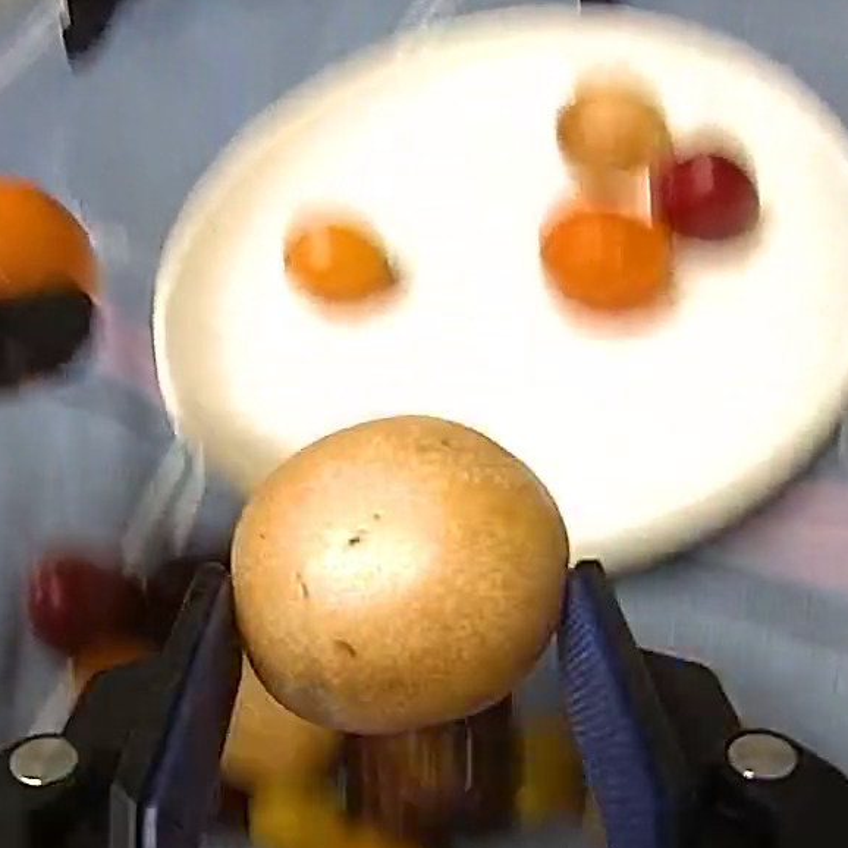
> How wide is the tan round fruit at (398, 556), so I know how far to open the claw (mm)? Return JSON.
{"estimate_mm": 44}
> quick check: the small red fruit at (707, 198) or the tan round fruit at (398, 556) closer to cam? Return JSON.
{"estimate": "tan round fruit"}
